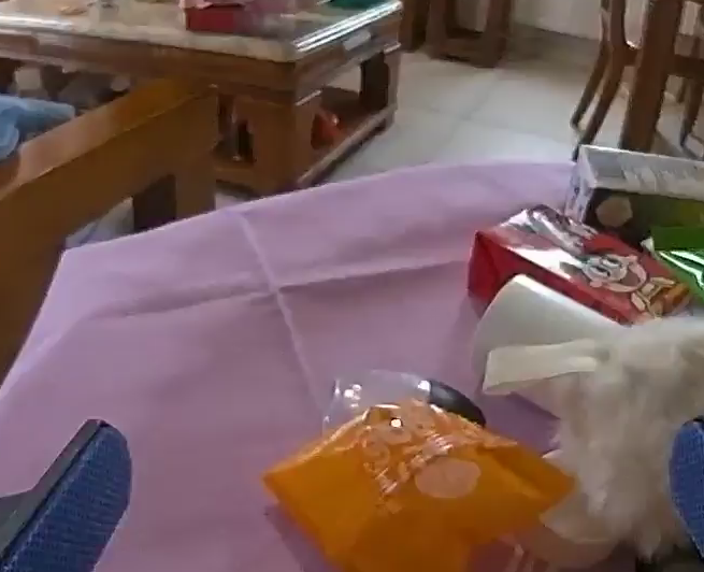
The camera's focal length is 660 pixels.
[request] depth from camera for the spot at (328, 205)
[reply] About 366 mm.
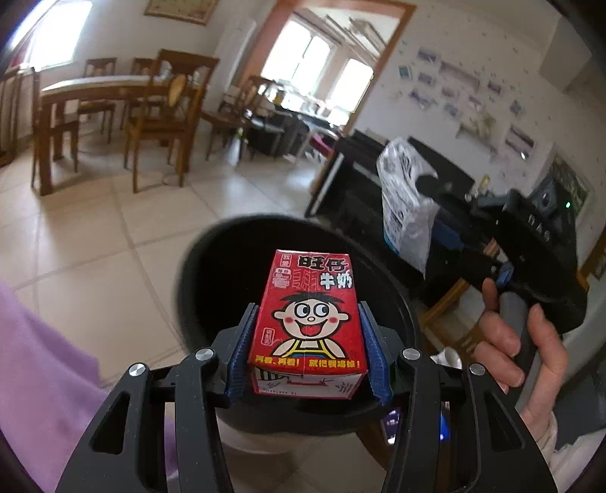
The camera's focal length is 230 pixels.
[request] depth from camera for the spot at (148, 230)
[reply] About 1142 mm.
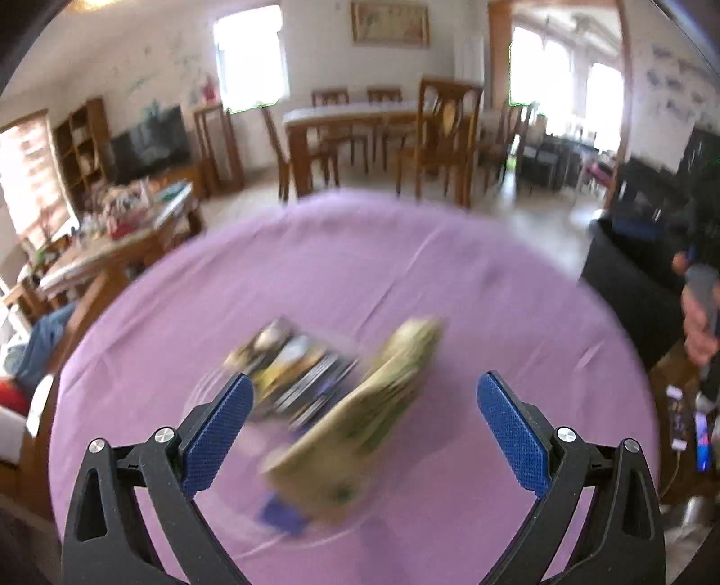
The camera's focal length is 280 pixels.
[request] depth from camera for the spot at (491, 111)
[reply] About 2511 mm.
